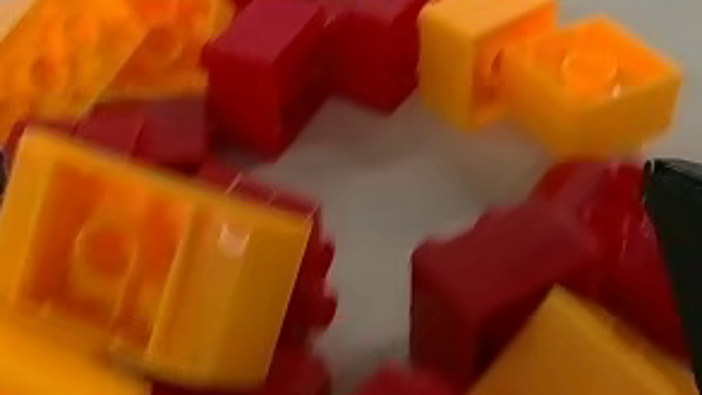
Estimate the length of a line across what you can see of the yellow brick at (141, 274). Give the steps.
Real size: about 3.3 cm
Edge pixels: (118, 369), (167, 174)
Size in the image = sqrt((167 - 118)^2 + (369 - 174)^2) = 201 px
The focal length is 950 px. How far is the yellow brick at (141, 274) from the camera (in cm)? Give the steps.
Depth = focal length * real size / size in the image = 950 * 3.3 / 201 = 15.6 cm
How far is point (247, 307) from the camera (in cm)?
15.4
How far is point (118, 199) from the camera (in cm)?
16.3
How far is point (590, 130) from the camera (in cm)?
21.4
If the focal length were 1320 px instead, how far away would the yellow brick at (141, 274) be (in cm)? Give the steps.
Depth = focal length * real size / size in the image = 1320 * 3.3 / 201 = 21.7 cm
